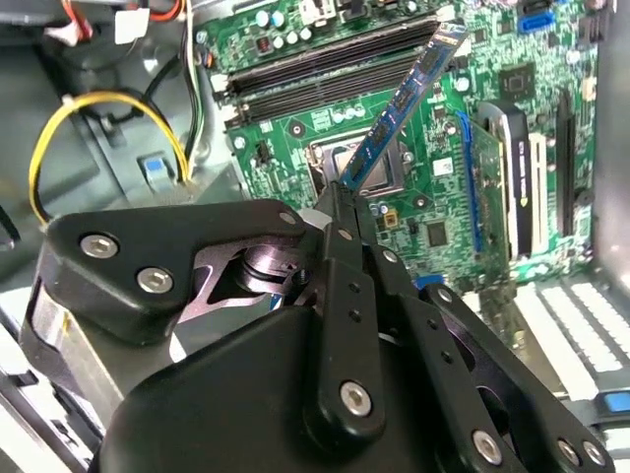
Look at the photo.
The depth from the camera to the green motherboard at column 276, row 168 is 0.292 m.
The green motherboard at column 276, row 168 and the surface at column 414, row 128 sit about 0.103 m from each other.
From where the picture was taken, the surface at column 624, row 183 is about 0.245 m away.
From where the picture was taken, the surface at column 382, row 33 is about 0.238 m away.
